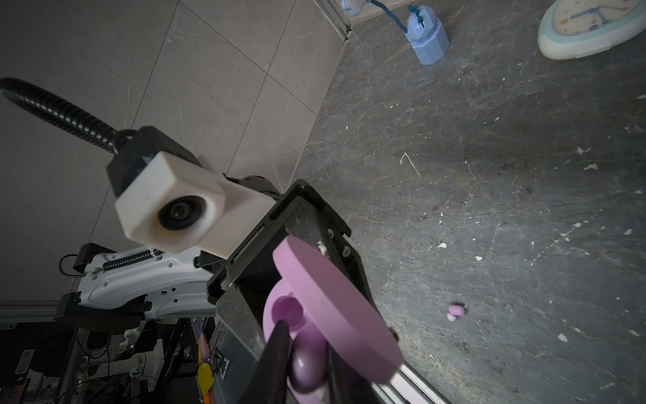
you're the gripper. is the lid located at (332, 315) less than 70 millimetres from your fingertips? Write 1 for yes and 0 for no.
1
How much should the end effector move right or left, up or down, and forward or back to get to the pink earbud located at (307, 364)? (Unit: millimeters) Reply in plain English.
Go 0 millimetres to the right, 2 millimetres down and 11 millimetres back.
